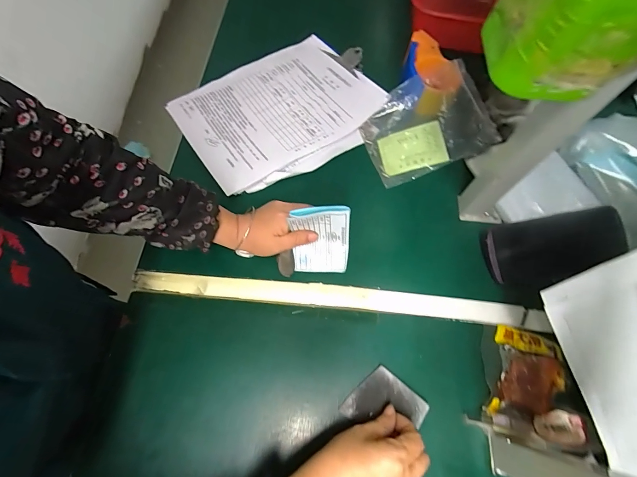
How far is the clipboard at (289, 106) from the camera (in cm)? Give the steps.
Endpoints: (200, 159), (368, 77)
True size: about 31.1 cm
Apparent size = sqrt((368 - 200)^2 + (159 - 77)^2) = 187 px
Focal length: about 310 px
Depth = focal length * true size / apparent size = 310 * 31.1 / 187 = 51.6 cm
